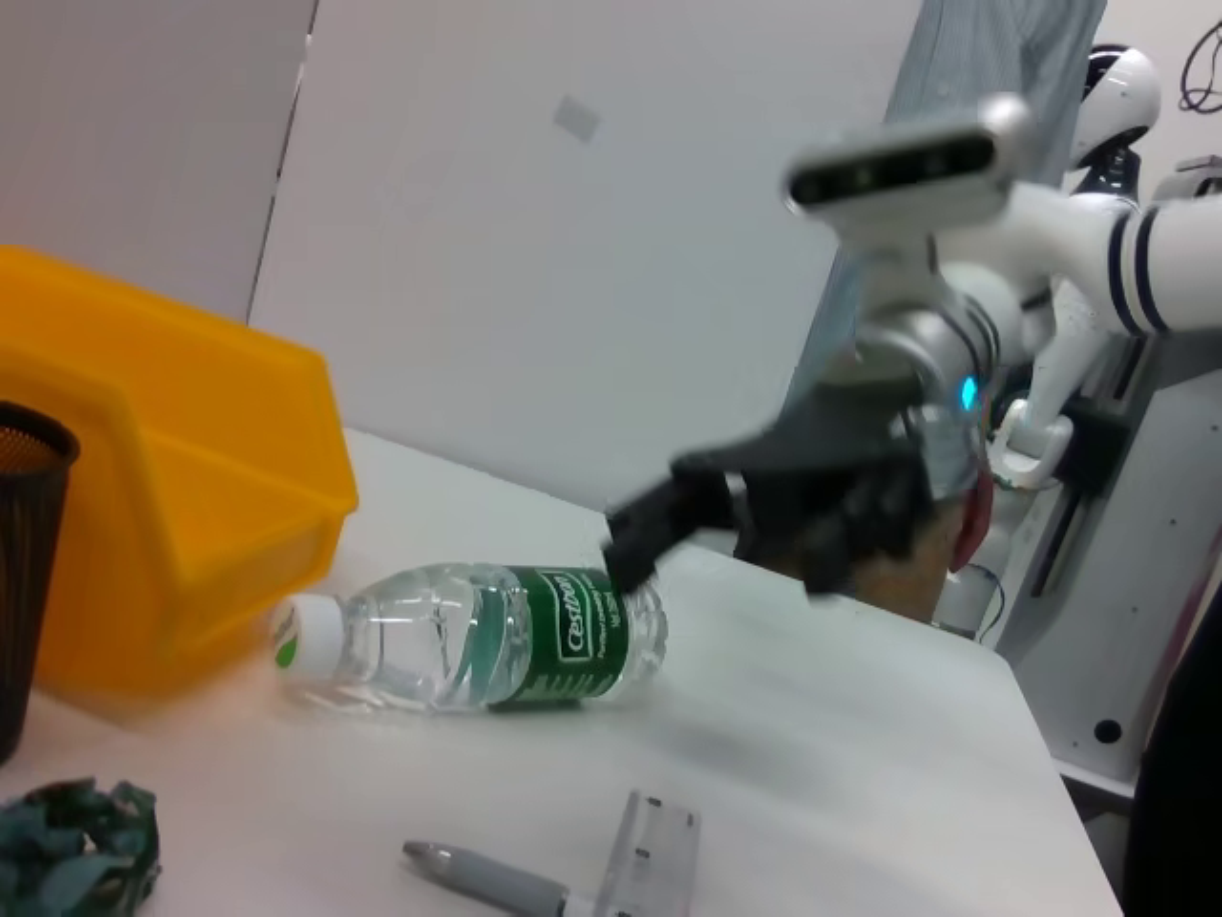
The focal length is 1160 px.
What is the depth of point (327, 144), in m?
0.84
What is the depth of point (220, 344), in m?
0.52
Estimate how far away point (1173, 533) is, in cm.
198.7
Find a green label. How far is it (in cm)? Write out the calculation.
Position in the image: (579, 621)
Endpoints: (567, 699), (569, 571)
Apparent span = √((569 - 567)² + (699 - 571)²) = 128 px
Real span ≈ 5.6 cm
Distance from the camera = focal length × real span / apparent span = 1160 × 5.6 / 128 = 50.8 cm
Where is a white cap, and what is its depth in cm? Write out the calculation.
Position in the image: (308, 621)
Endpoints: (307, 595), (307, 679)
Apparent span = 679 - 595 = 84 px
Real span ≈ 3.2 cm
Distance from the camera = focal length × real span / apparent span = 1160 × 3.2 / 84 = 44.2 cm
